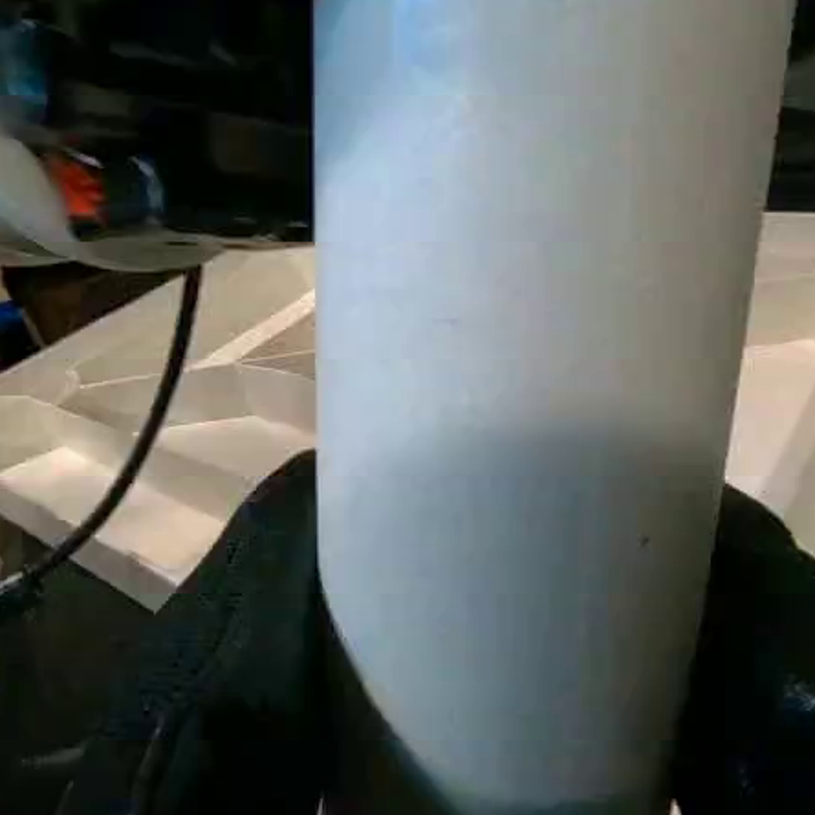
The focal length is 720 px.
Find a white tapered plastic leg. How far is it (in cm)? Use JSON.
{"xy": [544, 147], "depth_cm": 5.5}
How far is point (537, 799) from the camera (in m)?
0.070
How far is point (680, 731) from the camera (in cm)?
7.6
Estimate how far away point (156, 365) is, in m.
0.455
